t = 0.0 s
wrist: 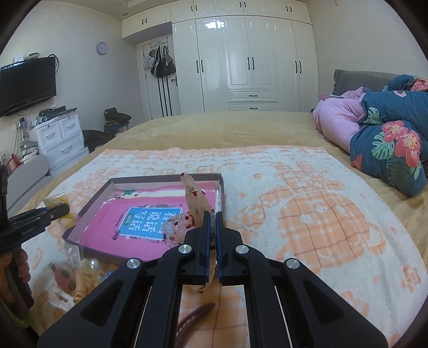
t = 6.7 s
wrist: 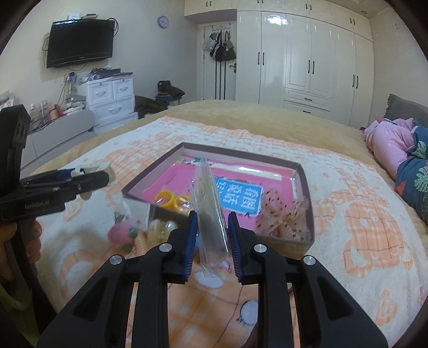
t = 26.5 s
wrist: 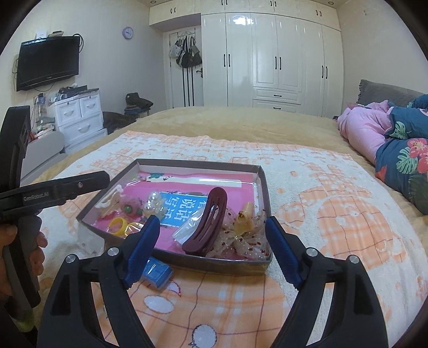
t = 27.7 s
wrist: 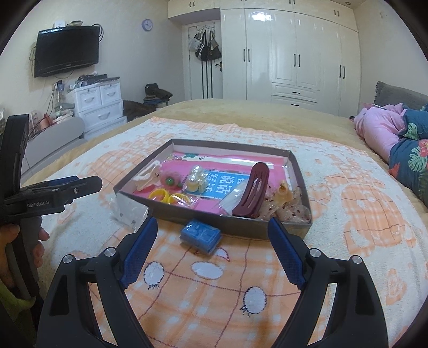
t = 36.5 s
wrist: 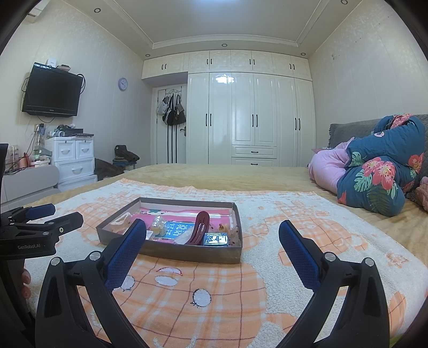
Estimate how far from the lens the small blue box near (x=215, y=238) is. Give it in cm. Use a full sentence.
From where the picture was taken, the small blue box near (x=215, y=238) is about 27.3 centimeters away.
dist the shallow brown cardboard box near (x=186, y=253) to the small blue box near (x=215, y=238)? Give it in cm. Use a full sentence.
The straight-line distance between the shallow brown cardboard box near (x=186, y=253) and the small blue box near (x=215, y=238) is 5.7 centimeters.
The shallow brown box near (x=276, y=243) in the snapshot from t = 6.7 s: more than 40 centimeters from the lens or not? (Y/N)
N
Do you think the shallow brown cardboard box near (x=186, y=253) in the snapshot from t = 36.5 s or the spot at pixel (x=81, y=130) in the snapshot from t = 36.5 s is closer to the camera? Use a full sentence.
Between the shallow brown cardboard box near (x=186, y=253) in the snapshot from t = 36.5 s and the spot at pixel (x=81, y=130) in the snapshot from t = 36.5 s, the one more in the foreground is the shallow brown cardboard box near (x=186, y=253) in the snapshot from t = 36.5 s.
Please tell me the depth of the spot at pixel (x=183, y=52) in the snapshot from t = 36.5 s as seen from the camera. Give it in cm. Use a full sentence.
The range from the camera to the spot at pixel (x=183, y=52) in the snapshot from t = 36.5 s is 252.9 centimeters.
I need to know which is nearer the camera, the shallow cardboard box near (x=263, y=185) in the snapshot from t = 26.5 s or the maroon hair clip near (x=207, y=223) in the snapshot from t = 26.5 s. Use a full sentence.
Of the shallow cardboard box near (x=263, y=185) in the snapshot from t = 26.5 s and the maroon hair clip near (x=207, y=223) in the snapshot from t = 26.5 s, the shallower in depth is the maroon hair clip.
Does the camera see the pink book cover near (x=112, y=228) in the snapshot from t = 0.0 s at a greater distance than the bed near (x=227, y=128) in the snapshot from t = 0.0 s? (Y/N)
N
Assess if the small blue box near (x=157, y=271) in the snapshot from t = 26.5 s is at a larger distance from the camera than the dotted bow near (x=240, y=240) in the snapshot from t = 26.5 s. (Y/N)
N
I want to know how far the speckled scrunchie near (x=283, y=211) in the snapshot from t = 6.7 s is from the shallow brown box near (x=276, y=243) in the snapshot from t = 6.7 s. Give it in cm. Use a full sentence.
The 3D distance between the speckled scrunchie near (x=283, y=211) in the snapshot from t = 6.7 s and the shallow brown box near (x=276, y=243) in the snapshot from t = 6.7 s comes to 6.3 centimeters.
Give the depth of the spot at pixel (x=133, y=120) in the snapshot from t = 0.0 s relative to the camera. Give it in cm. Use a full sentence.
The range from the camera to the spot at pixel (x=133, y=120) in the snapshot from t = 0.0 s is 276.7 centimeters.
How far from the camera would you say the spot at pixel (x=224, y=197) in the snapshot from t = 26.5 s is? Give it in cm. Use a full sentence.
The depth at the spot at pixel (x=224, y=197) in the snapshot from t = 26.5 s is 22.9 centimeters.
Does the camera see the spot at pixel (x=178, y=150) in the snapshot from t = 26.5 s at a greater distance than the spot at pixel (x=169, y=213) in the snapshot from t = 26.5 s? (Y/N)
Y
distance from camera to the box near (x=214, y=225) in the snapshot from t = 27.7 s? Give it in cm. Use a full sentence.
The box near (x=214, y=225) in the snapshot from t = 27.7 s appears at a camera distance of 20.5 centimeters.
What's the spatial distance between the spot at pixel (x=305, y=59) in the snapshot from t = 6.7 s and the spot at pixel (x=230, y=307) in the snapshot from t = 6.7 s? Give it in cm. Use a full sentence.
As the crow flies, the spot at pixel (x=305, y=59) in the snapshot from t = 6.7 s to the spot at pixel (x=230, y=307) in the snapshot from t = 6.7 s is 282.6 centimeters.
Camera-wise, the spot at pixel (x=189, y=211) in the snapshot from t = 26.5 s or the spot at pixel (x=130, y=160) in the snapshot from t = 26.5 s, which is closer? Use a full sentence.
When the spot at pixel (x=189, y=211) in the snapshot from t = 26.5 s and the spot at pixel (x=130, y=160) in the snapshot from t = 26.5 s are compared by distance to the camera, the closer is the spot at pixel (x=189, y=211) in the snapshot from t = 26.5 s.
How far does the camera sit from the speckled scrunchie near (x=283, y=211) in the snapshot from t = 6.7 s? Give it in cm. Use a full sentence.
Seen from the camera, the speckled scrunchie near (x=283, y=211) in the snapshot from t = 6.7 s lies at a depth of 23.0 centimeters.
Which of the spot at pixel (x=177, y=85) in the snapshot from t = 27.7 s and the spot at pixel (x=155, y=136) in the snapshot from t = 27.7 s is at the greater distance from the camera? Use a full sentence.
Of the spot at pixel (x=177, y=85) in the snapshot from t = 27.7 s and the spot at pixel (x=155, y=136) in the snapshot from t = 27.7 s, the one with the larger depth is the spot at pixel (x=177, y=85) in the snapshot from t = 27.7 s.
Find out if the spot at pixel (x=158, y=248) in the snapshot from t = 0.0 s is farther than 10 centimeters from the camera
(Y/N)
Y
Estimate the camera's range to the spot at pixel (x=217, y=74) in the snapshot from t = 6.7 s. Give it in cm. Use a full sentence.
The distance between the camera and the spot at pixel (x=217, y=74) in the snapshot from t = 6.7 s comes out to 285.0 centimeters.
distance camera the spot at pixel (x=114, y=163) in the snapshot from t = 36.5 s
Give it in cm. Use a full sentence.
The distance between the camera and the spot at pixel (x=114, y=163) in the snapshot from t = 36.5 s comes out to 219.3 centimeters.
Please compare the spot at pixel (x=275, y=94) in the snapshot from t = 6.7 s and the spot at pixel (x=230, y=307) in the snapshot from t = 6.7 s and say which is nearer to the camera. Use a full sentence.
Between the spot at pixel (x=275, y=94) in the snapshot from t = 6.7 s and the spot at pixel (x=230, y=307) in the snapshot from t = 6.7 s, the one closer to the camera is the spot at pixel (x=230, y=307) in the snapshot from t = 6.7 s.
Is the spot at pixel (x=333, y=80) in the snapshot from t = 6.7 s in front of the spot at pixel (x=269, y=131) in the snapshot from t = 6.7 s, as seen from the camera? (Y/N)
N
